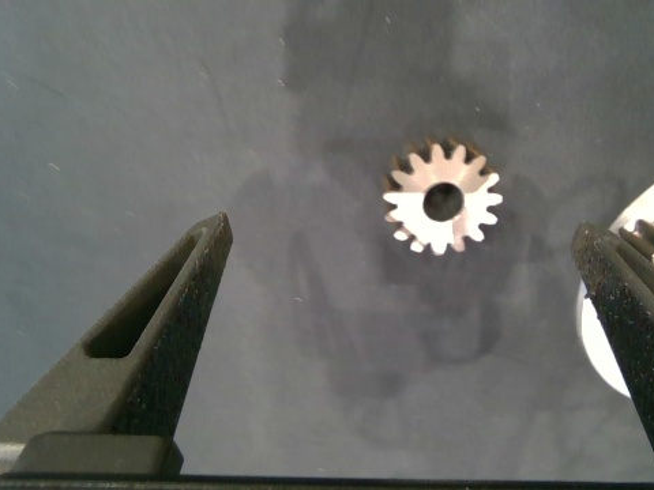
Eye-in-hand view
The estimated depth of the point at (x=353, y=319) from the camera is 0.21 meters.
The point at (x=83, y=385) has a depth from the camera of 0.07 meters.
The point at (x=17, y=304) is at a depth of 0.22 meters.
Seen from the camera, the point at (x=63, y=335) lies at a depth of 0.22 meters.
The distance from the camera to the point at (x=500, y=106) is 0.17 meters.
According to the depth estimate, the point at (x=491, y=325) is 0.21 meters from the camera.
